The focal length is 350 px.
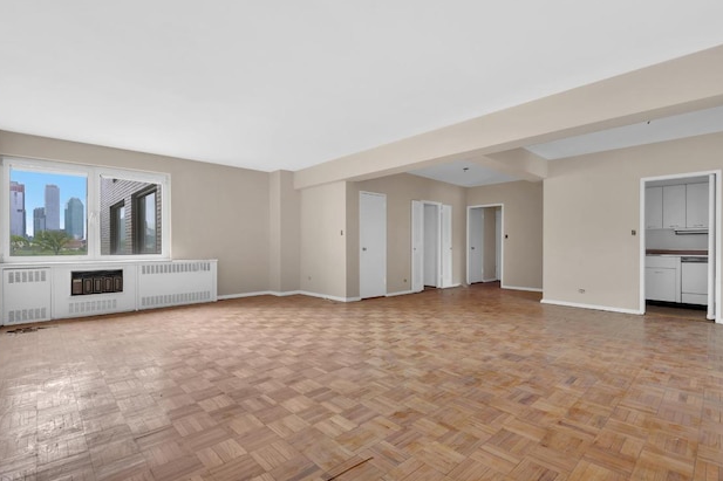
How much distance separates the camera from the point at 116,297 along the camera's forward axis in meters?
5.35

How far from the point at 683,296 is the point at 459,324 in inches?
167

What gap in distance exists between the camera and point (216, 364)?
307 cm

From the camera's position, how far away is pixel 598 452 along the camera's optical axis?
1776mm

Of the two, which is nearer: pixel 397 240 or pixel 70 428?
pixel 70 428

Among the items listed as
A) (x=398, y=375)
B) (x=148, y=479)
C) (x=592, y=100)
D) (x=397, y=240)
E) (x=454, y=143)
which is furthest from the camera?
(x=397, y=240)

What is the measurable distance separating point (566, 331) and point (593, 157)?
3258 mm

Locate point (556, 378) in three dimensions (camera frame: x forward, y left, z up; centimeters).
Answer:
(274, -151, -107)

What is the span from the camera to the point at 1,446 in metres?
1.81

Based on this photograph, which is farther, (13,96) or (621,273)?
(621,273)

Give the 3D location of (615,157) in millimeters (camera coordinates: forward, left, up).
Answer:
(5636, -4018, 1311)

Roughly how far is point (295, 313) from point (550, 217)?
4715mm

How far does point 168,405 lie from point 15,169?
493 cm

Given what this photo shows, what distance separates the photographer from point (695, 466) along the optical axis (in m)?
1.66

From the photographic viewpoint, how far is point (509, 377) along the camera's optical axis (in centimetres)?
276

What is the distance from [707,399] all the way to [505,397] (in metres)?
1.34

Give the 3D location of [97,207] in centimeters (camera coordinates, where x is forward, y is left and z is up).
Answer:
(553, 413, 51)

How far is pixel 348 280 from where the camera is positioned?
6.53 meters

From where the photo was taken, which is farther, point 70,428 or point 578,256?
point 578,256

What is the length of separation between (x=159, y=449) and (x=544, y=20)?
3.48 m

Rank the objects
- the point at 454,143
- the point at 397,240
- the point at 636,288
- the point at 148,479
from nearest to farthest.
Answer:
the point at 148,479, the point at 454,143, the point at 636,288, the point at 397,240

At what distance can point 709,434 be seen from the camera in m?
1.94

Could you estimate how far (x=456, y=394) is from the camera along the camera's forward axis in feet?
8.00
